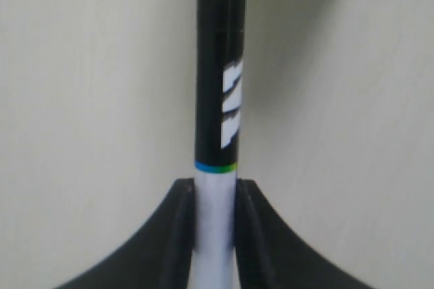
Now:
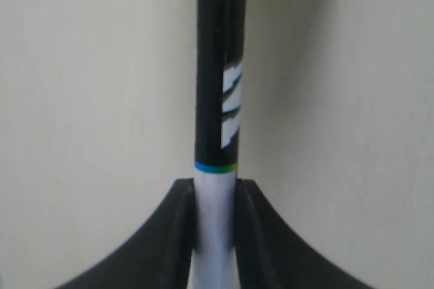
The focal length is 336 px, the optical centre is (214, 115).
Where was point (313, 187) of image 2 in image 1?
[285, 71]
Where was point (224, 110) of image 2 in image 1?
moved
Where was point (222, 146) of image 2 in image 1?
moved
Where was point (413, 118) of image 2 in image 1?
[392, 8]
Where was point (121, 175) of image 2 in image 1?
[80, 45]
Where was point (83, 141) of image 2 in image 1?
[39, 2]
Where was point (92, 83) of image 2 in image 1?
out of view
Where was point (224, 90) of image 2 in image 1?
moved
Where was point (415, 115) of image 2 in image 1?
[395, 6]
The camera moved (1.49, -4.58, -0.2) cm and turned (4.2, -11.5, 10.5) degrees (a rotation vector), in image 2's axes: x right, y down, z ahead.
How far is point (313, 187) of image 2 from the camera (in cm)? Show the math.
In image 1: (285, 71)
Lens distortion: small
With the camera's turn undone = (285, 71) rotated by (-4.2, 11.5, -10.5) degrees = (351, 75)
Parallax in y = 75 - 187 = -112 px
Pixels from centre = 75 - 115 = -40 px
Depth = (focal length * move down - pixels from centre * move ahead) / parallax = (336 * (-4.58) - (-40) * (-0.2)) / (-112) = (-1538.88 - 8) / (-112) = -1546.88 / (-112) = 13.8 cm
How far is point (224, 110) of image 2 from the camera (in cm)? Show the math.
In image 1: it moved, so can't triangulate
Depth ≈ 9.4 cm
